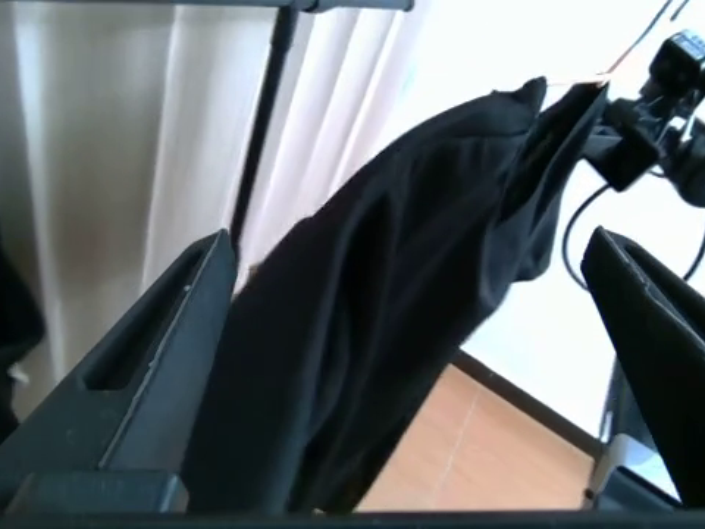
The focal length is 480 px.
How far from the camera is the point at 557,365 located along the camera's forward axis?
1.60 metres

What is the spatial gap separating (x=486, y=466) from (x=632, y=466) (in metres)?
1.12

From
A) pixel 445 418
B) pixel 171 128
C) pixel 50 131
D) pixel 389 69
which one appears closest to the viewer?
pixel 50 131

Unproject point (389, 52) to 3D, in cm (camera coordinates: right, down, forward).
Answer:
(10.1, -56.8, 126.7)

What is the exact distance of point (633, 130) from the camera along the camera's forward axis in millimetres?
433

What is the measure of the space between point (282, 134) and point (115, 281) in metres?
0.44

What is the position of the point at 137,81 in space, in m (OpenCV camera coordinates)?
(-0.268, -0.229, 0.607)

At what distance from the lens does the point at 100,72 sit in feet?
1.82

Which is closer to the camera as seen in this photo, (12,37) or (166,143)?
(12,37)

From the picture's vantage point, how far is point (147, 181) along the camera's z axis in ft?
2.42

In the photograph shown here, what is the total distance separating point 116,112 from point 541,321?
1.38 metres

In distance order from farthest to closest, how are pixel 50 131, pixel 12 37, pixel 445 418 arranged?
pixel 445 418, pixel 50 131, pixel 12 37

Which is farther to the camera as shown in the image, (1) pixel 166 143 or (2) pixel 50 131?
(1) pixel 166 143

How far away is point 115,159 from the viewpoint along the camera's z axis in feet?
2.15

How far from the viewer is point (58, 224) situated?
0.64 metres

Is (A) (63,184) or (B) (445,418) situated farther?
(B) (445,418)

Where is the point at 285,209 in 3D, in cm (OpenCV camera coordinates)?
(-17.5, -14.6, 127.5)

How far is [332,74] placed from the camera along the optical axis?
105.7 centimetres

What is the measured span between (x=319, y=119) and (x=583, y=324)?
1043 mm

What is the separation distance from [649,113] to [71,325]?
0.86 metres

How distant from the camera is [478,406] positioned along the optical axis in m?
1.73

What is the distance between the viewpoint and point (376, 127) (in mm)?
1509

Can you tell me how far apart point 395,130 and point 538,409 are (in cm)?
112.2
